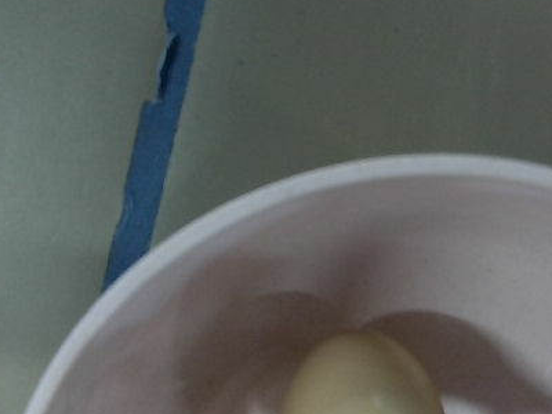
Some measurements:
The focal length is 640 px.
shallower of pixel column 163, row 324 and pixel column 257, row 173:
pixel column 163, row 324
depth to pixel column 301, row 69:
168 mm
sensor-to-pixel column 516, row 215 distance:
132 mm
